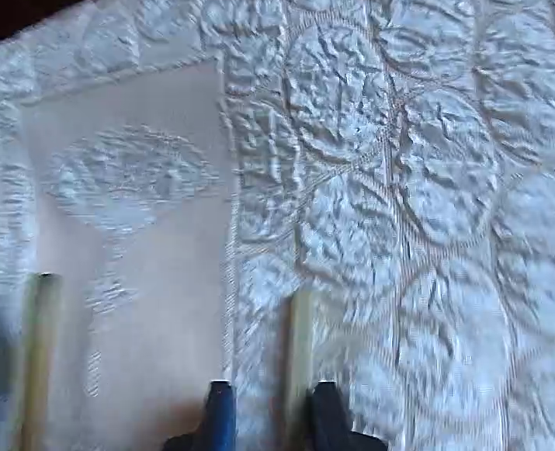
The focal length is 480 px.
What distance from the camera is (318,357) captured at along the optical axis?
12.6 centimetres

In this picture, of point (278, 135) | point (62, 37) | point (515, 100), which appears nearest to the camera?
point (515, 100)

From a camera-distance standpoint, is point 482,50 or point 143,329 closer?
point 482,50

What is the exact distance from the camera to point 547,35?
0.12 m

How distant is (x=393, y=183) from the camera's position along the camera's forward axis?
13.1cm

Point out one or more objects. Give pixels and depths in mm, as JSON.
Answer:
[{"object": "pale pink quilted tablecloth", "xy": [528, 209], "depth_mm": 117}]

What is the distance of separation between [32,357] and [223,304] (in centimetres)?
8.0

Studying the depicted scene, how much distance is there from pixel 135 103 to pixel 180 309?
7.4 centimetres

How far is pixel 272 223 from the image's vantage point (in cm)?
14.3

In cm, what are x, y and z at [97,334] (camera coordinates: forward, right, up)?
(15.3, -6.2, -3.7)

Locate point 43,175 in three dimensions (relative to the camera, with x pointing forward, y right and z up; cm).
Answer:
(18.2, -9.7, 2.3)

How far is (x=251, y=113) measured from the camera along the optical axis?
147 mm

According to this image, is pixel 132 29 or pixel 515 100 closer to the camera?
pixel 515 100

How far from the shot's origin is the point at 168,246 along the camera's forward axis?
0.511 feet

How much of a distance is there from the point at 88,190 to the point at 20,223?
0.04 m

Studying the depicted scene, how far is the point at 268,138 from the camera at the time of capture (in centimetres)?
14.5

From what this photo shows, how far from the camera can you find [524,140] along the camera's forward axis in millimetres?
118

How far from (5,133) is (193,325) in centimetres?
12.7
